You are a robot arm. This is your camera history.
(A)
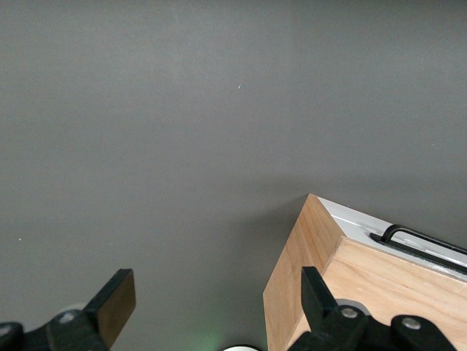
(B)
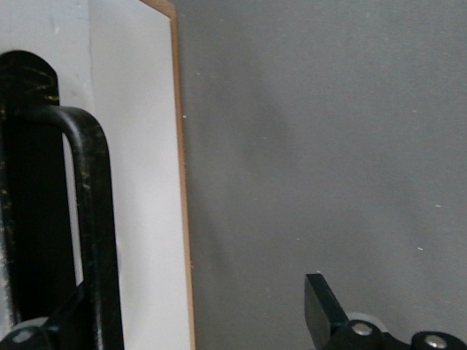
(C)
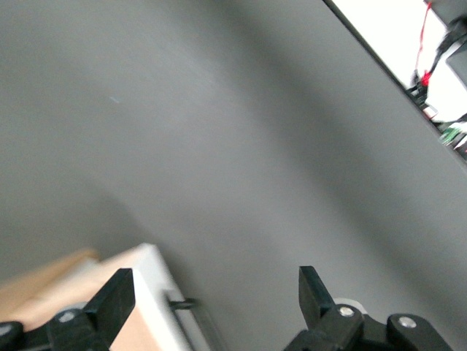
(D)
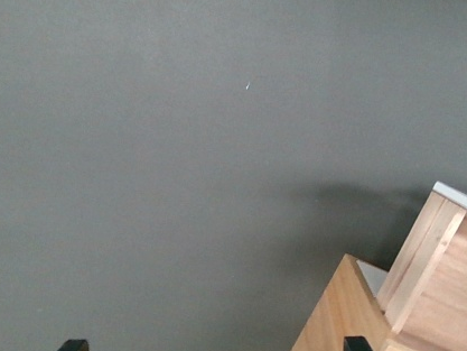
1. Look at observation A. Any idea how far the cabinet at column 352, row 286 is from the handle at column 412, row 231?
Around 15.5 cm
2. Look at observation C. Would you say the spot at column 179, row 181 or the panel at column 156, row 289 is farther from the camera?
The spot at column 179, row 181
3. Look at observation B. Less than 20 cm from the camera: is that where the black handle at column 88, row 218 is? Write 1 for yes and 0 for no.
1
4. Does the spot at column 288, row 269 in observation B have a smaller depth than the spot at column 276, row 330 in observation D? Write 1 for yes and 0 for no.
1
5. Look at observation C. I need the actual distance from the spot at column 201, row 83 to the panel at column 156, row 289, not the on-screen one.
Around 31.3 cm
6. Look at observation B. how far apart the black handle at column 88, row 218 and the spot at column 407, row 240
Around 21.2 cm
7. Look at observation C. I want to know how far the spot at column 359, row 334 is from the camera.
Around 9.6 cm
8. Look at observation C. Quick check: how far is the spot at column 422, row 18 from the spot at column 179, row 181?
Around 47.5 cm
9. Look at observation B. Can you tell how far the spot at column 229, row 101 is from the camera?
Around 26.6 cm
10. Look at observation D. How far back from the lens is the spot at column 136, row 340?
Around 62.3 cm
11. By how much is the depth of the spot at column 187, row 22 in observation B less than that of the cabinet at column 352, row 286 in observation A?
12.7 cm
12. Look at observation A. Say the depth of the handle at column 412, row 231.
Around 46.1 cm
